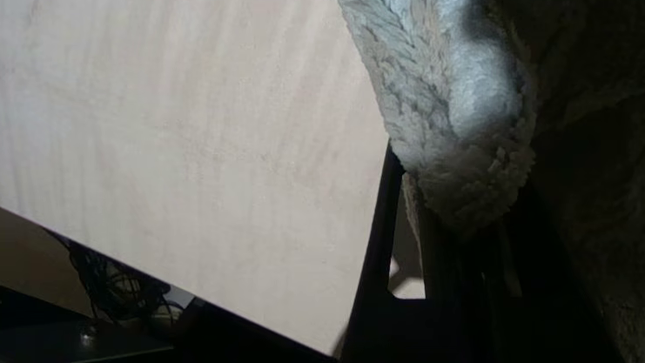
1. What's the distance to the spot at pixel [278, 182] from the camera position (centimeters)? Roughly is fine. Answer in a sentence.
It's roughly 22 centimetres from the lens.
2. What is the distance between the camera and the spot at pixel [124, 185] (centimeters)? Roughly is fine. Answer in a sentence.
I'd say 25 centimetres.
3. what depth is the spot at pixel [76, 70] at
I need it in centimeters. Roughly is fine. Tell me briefly.
Depth: 24 centimetres.
4. Given the spot at pixel [93, 133] and the spot at pixel [614, 178], return the one farther from the camera. Answer in a sentence.
The spot at pixel [93, 133] is deeper.
5. From where this photo was taken, how far away is the spot at pixel [349, 104] (centimeters)? Roughly is fine. Tell me briefly.
19 centimetres.
6. I want to know how far the spot at pixel [366, 102] is from the camera. I need it in centimeters. Roughly is fine. Tell me briefly.
19 centimetres.
